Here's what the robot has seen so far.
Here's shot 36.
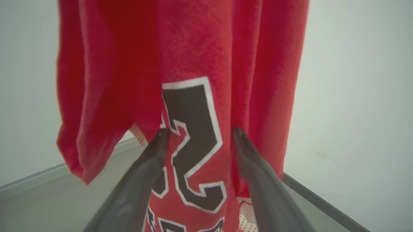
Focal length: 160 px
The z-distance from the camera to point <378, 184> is 0.413 m.
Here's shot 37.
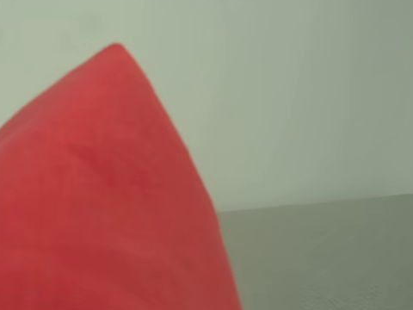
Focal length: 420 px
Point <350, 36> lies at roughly 0.760 m from the camera.
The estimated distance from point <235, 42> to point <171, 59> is 0.101 m.
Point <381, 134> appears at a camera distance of 0.880 m.
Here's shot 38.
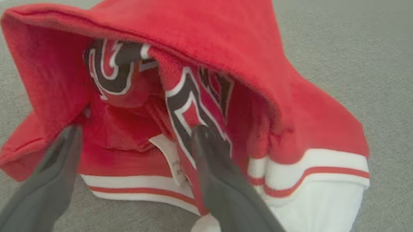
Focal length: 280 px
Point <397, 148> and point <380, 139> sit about 0.015 m from each other.
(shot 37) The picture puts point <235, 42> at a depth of 0.653 m.
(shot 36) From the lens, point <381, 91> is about 0.357 m away.
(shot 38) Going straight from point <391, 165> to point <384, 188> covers 0.027 m.
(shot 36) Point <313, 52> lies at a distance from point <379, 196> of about 0.455 m.
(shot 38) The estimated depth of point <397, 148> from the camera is 0.262 m.
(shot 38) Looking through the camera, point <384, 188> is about 0.229 m away.
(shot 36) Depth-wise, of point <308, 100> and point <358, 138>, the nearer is point <358, 138>.
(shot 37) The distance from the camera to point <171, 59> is 0.609 m.
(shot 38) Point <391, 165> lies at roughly 0.247 m from the camera.
